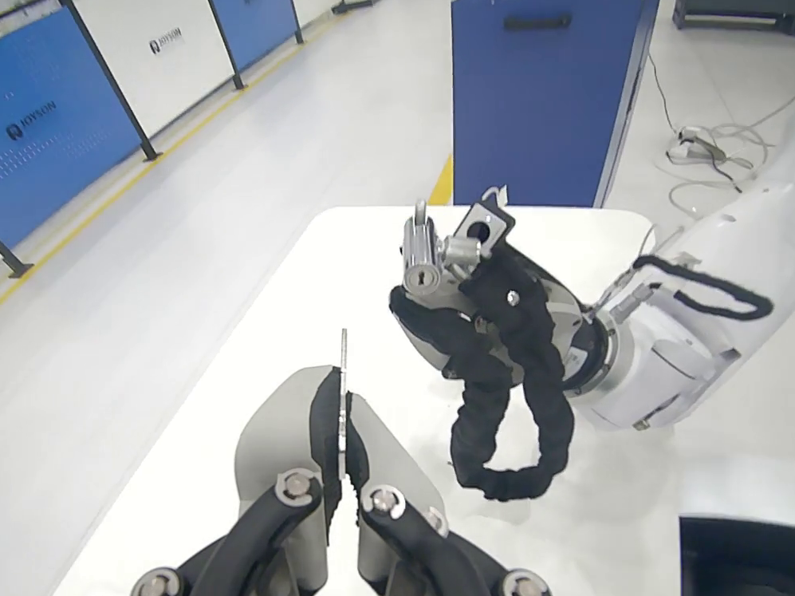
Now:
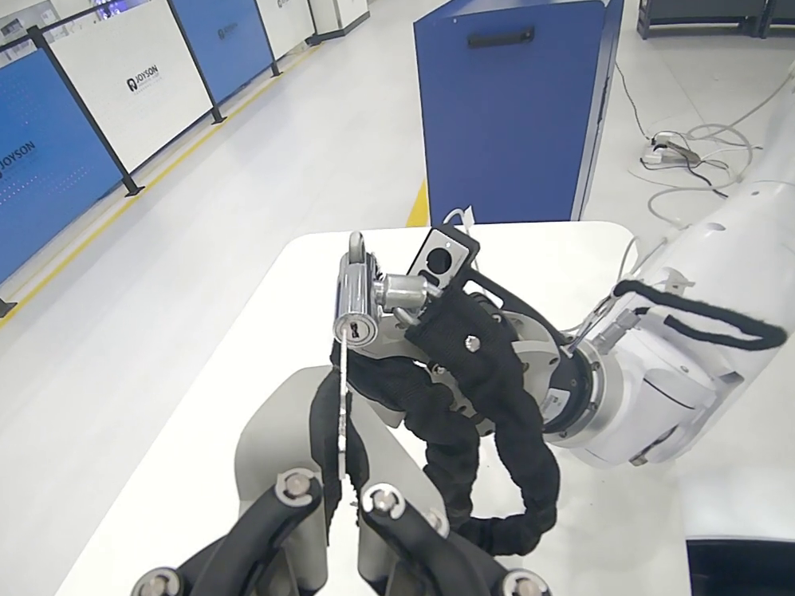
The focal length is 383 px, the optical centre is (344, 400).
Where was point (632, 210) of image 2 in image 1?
[654, 200]
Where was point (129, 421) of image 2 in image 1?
[146, 385]
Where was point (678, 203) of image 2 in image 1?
[696, 195]
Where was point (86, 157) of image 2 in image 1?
[106, 120]
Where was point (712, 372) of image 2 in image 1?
[713, 349]
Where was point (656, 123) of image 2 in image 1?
[685, 116]
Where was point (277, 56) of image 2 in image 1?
[302, 24]
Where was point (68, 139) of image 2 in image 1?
[89, 100]
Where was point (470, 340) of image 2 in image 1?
[512, 295]
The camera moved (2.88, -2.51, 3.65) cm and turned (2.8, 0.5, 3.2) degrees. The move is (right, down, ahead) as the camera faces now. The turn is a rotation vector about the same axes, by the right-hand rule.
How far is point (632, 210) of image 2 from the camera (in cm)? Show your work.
In image 1: (654, 200)
Lens distortion: too large to triangulate
Estimated depth: about 155.8 cm
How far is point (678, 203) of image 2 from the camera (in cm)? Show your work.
In image 1: (696, 195)
Lens distortion: too large to triangulate
Estimated depth: about 151.3 cm
